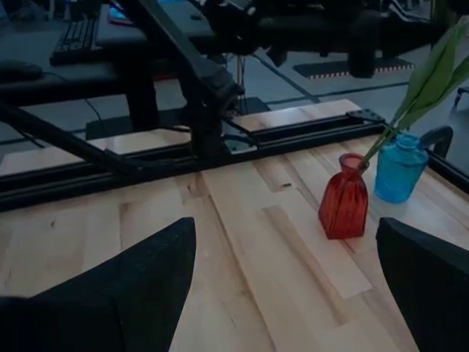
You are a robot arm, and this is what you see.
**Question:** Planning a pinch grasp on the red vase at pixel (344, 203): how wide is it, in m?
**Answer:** 0.057 m

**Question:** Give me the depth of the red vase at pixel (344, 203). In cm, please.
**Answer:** 41.0 cm

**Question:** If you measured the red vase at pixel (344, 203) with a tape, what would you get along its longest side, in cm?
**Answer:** 11.4 cm

